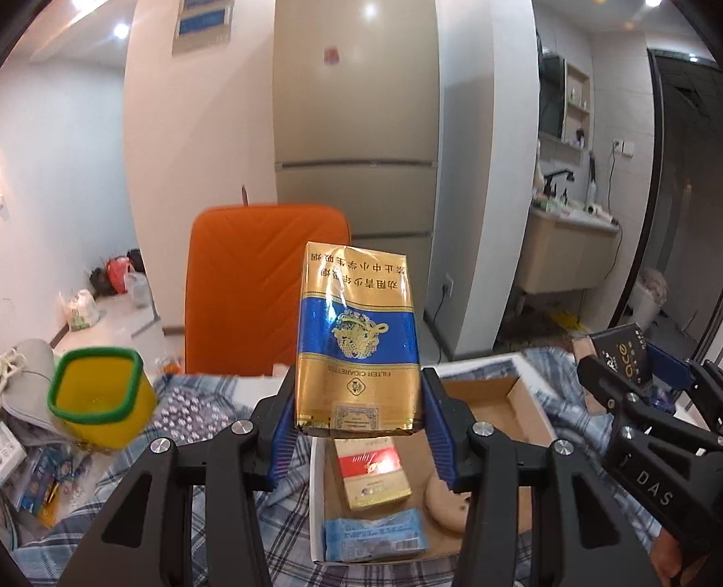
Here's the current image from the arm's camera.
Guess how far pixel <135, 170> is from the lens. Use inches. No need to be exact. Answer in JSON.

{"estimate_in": 41}

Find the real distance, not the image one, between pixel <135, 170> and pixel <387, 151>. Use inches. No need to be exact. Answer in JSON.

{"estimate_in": 51}

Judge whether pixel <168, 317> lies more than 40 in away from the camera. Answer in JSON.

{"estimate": true}

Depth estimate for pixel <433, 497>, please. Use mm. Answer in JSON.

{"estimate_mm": 201}

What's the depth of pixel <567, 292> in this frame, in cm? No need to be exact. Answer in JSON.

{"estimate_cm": 180}

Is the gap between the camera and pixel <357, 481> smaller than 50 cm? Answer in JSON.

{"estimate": true}

